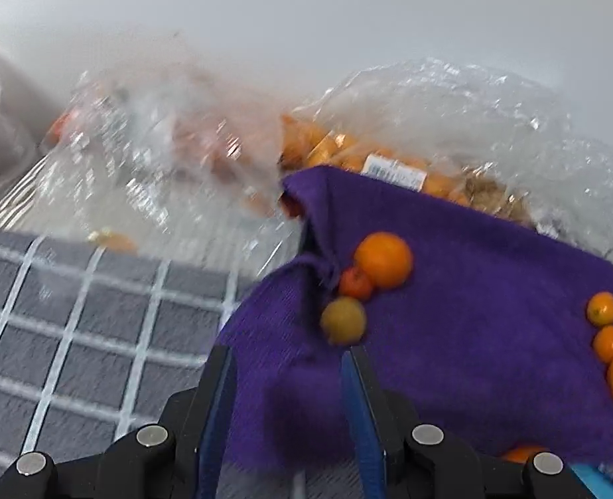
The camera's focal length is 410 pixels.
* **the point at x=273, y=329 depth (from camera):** 18.1 cm
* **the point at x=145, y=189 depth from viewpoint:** 26.0 cm
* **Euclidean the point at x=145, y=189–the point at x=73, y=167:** 5.3 cm
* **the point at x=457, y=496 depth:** 5.6 cm
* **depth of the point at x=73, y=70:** 40.0 cm
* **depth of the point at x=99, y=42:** 38.3 cm
